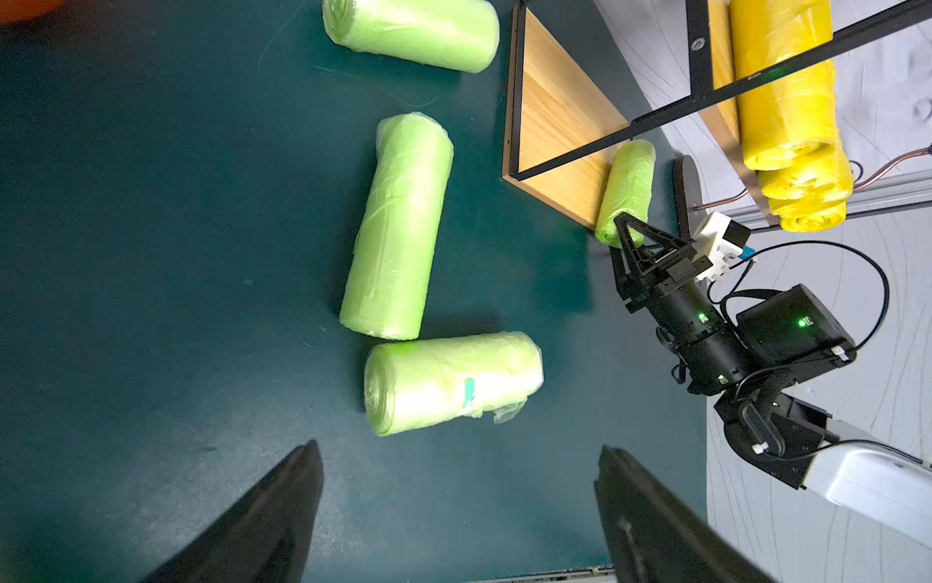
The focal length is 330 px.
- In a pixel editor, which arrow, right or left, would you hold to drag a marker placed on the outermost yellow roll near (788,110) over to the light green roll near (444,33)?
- Left
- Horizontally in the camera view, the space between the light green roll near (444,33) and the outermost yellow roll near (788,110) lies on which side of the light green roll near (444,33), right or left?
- Right
